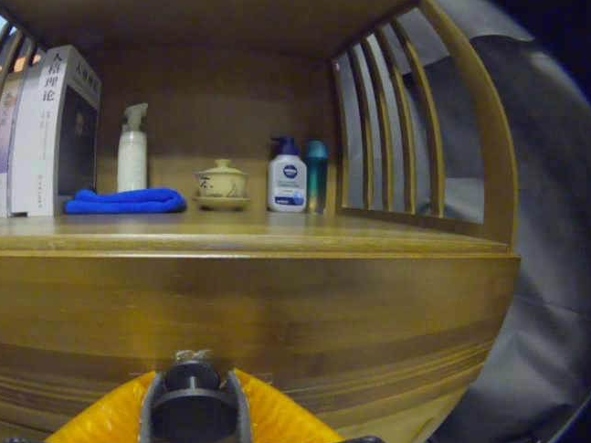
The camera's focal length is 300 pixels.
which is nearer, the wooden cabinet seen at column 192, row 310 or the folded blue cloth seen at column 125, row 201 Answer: Going with the wooden cabinet.
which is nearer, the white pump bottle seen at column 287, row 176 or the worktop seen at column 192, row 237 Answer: Going with the worktop.
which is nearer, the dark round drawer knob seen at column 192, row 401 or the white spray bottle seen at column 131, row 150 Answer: Going with the dark round drawer knob.
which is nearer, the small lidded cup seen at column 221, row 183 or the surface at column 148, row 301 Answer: Going with the surface at column 148, row 301.
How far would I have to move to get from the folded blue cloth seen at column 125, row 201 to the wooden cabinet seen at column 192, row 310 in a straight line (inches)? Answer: Approximately 9.3 in.
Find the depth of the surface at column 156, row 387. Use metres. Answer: It's about 0.095 m away.
